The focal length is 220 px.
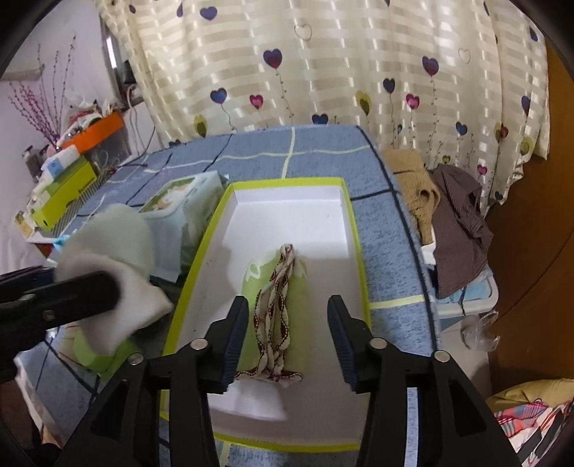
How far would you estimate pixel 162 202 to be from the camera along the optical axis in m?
0.216

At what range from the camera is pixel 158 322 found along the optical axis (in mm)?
195

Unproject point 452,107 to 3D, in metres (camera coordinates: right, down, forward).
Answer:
(0.527, -0.431, 0.447)

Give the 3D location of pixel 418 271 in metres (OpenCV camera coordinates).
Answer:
(0.130, 0.027, 0.188)

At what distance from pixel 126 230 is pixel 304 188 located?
0.752 ft

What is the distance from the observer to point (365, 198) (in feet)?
0.911

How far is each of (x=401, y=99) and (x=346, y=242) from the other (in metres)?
0.532

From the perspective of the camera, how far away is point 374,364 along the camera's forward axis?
6.8cm

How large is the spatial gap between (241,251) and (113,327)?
0.583ft

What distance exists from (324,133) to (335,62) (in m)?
0.226

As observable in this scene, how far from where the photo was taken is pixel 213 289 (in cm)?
21.4

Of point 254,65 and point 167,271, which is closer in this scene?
point 167,271

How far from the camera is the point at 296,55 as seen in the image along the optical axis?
41.7 centimetres

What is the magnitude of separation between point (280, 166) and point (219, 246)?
201mm

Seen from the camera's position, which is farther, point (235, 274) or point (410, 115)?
point (410, 115)

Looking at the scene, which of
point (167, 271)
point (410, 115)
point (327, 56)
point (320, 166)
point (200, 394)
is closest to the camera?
point (200, 394)

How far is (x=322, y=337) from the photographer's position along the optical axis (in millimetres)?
170

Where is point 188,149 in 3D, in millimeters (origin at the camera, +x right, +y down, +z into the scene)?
(-268, -257, 521)

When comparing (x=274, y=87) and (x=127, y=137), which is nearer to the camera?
(x=274, y=87)

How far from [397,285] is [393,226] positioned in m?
0.076

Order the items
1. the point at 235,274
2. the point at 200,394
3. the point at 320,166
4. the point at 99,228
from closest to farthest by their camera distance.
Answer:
the point at 200,394 → the point at 99,228 → the point at 235,274 → the point at 320,166

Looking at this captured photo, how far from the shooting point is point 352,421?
0.117 metres

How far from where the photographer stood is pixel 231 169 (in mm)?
394
